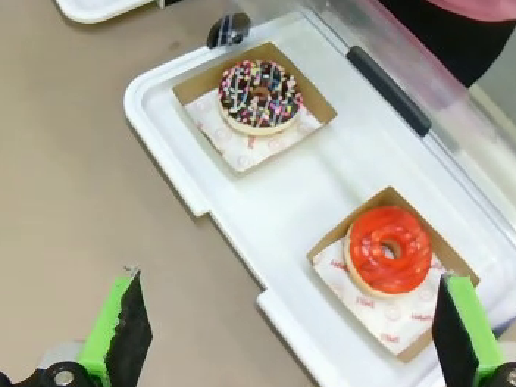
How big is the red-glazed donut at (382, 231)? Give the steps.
Real size ~ 9.2 cm
Edges: (388, 206), (388, 296)
Apparent size = 296 - 206 = 90 px
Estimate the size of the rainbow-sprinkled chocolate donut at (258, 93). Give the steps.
Real size ~ 9.4 cm
Edges: (218, 97), (302, 97)
Apparent size = 302 - 218 = 84 px
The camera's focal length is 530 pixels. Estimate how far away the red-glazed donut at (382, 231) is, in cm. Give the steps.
Distance = focal length * real size / apparent size = 530 * 9.2 / 90 = 54.2 cm
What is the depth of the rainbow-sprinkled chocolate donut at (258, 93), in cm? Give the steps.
Distance = focal length * real size / apparent size = 530 * 9.4 / 84 = 59.3 cm
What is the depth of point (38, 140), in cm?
55.4
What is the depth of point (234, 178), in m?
0.56
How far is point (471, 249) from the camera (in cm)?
57.3
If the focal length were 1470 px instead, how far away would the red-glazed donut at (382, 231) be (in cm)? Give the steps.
Distance = focal length * real size / apparent size = 1470 * 9.2 / 90 = 150.3 cm
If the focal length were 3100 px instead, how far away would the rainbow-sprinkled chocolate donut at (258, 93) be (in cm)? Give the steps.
Distance = focal length * real size / apparent size = 3100 * 9.4 / 84 = 346.9 cm
